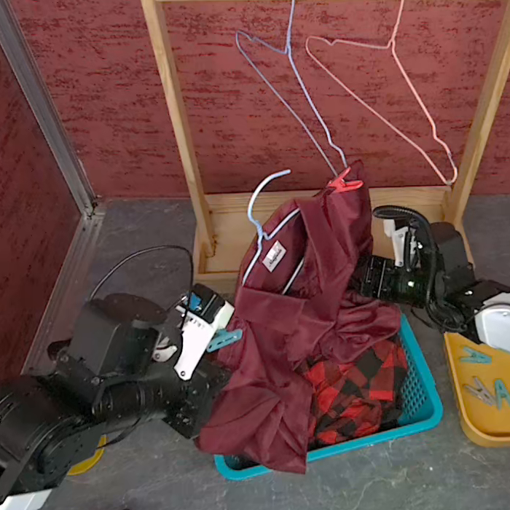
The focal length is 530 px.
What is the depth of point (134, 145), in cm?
114.2
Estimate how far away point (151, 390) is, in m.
0.504
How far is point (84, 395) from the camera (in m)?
0.438
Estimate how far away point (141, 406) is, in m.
0.491
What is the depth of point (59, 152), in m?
1.125
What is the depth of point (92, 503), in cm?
82.3
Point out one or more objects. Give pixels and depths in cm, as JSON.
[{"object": "pink wire hanger", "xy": [451, 183], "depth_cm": 78.5}]
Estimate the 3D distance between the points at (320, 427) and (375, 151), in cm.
60.9
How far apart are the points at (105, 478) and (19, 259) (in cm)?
43.7
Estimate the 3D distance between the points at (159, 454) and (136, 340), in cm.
50.1
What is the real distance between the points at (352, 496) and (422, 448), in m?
0.141
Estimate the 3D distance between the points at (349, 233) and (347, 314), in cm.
15.2
